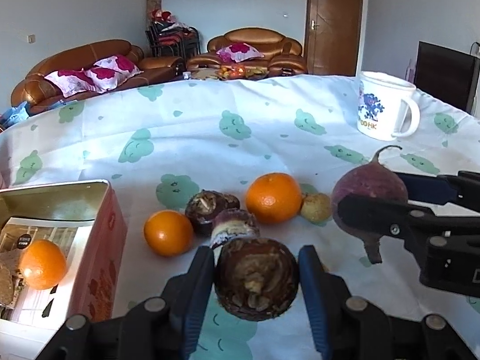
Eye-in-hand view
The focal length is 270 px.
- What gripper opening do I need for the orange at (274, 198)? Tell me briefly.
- The true width of the orange at (274, 198) is 1.9 inches.
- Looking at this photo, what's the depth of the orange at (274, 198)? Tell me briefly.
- The z-distance from the camera to the orange at (274, 198) is 8.5 inches.
